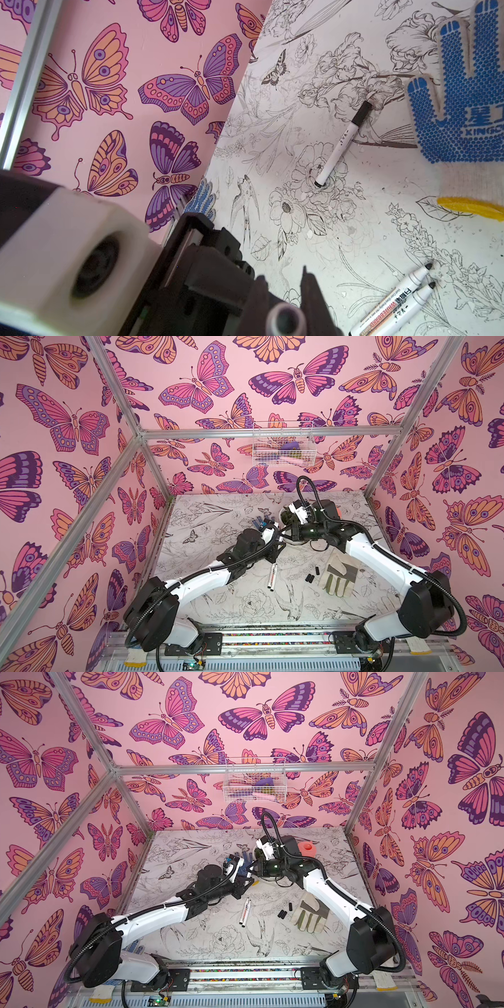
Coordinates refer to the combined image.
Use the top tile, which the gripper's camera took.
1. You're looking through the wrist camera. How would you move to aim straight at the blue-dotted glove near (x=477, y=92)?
Right 20.7 cm, up 2.6 cm.
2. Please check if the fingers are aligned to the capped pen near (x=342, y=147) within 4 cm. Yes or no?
No.
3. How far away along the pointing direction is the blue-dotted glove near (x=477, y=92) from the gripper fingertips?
About 18.8 cm.
